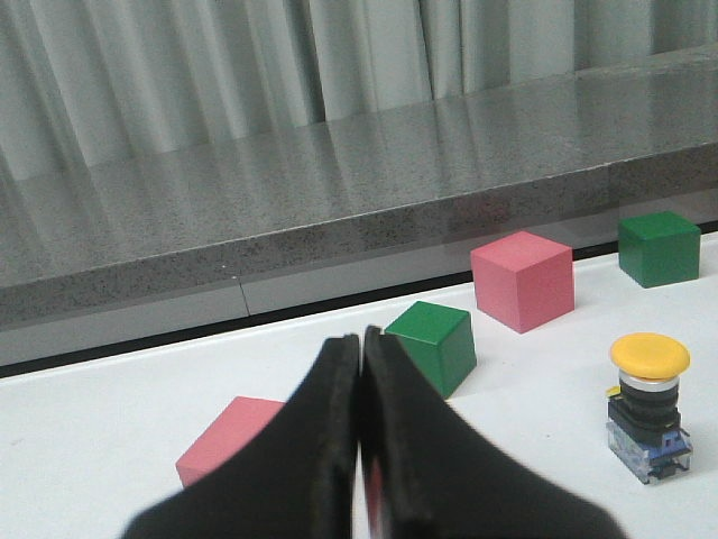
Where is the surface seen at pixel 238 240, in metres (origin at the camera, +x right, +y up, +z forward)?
(-0.113, 0.006, 0.516)

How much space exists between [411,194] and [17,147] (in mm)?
859

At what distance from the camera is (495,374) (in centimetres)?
41.8

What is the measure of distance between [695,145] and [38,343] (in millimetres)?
654

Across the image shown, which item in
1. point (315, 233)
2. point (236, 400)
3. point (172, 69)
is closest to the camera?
point (236, 400)

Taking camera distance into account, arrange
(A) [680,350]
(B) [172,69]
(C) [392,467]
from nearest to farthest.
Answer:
(C) [392,467]
(A) [680,350]
(B) [172,69]

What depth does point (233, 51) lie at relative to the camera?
1016mm

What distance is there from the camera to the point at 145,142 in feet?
3.526

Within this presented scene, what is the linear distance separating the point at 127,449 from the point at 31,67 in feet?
2.926

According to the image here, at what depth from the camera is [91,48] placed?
3.337 ft

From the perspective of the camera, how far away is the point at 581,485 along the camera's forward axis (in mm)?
317

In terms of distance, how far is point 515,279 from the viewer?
0.440 metres

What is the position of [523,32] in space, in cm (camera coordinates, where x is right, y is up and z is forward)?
(29.6, 38.8, 100.7)

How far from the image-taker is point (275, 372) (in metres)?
0.473

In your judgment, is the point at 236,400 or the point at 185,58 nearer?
the point at 236,400

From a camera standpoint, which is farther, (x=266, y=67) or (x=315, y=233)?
(x=266, y=67)

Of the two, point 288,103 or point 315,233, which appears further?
point 288,103

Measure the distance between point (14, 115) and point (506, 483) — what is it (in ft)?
3.915

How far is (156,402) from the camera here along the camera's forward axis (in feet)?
1.522

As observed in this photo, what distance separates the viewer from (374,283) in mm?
555

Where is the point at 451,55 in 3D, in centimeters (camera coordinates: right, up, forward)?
(16.7, 34.7, 100.8)

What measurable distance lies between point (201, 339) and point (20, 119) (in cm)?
75.0

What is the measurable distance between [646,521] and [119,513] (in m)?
0.312
